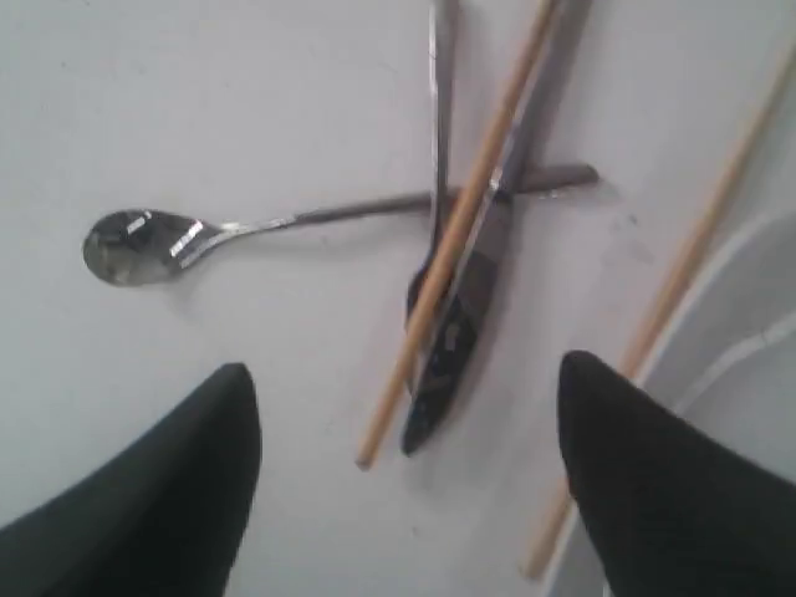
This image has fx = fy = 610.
In image terms, is the knife @ (450, 340) left of the end effector?
Answer: no
From the jaws, how far left or right is the spoon @ (143, 243)?
Answer: left 4.2 inches
What's the depth to the knife @ (450, 340)?
Answer: 9.9 inches
How far would my fingertips travel in a straight line to get to the wooden chopstick @ (454, 238)?
Answer: 5.5 inches
How far should I advance the hand so its fingertips are level with the spoon @ (143, 243)?
Answer: 5.9 inches
